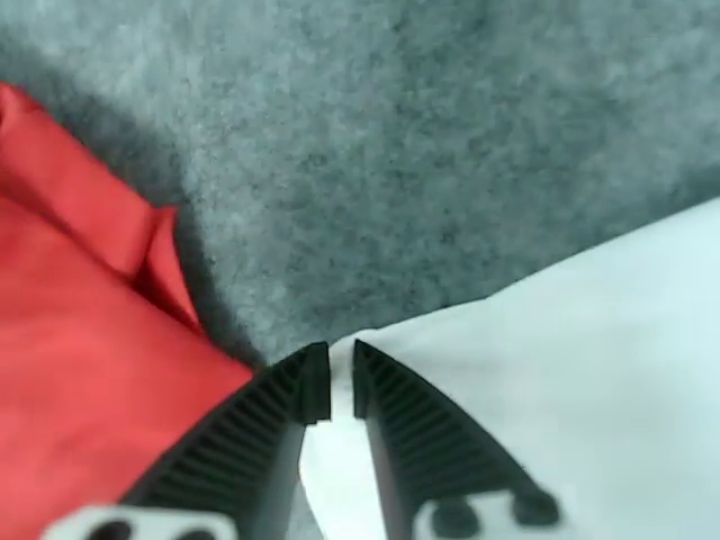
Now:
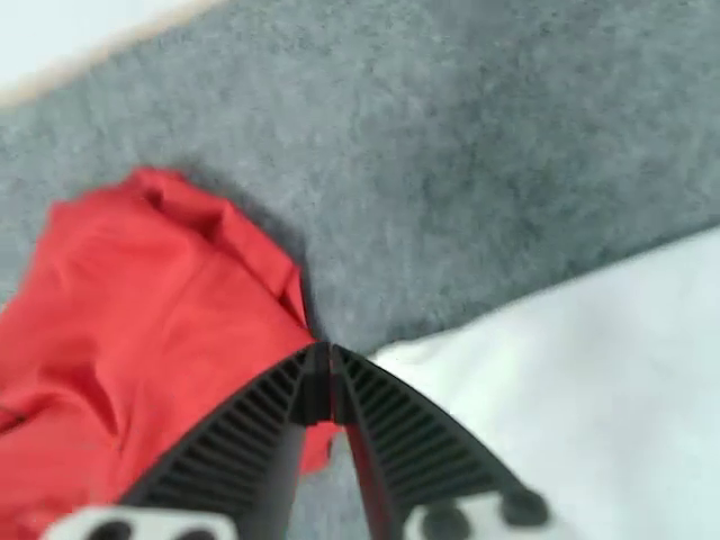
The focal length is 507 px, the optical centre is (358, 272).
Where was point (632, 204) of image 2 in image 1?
out of view
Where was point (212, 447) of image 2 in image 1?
on the gripper
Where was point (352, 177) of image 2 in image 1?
[254, 23]
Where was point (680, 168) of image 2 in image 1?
out of view
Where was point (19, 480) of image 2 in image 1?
out of view
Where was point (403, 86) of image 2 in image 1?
out of view
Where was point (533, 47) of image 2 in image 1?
out of view
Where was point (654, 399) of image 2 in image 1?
out of view
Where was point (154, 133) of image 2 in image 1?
out of view
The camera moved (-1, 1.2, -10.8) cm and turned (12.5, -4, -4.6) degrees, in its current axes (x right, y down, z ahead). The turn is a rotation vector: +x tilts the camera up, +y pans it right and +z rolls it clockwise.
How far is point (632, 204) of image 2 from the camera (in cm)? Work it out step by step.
Same point in image 1: out of view, so can't triangulate
Depth by eye ≈ 22.2 cm
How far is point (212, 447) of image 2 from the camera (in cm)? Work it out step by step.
Same point in image 1: it moves with the camera, so can't triangulate
Depth by eye ≈ 9.3 cm
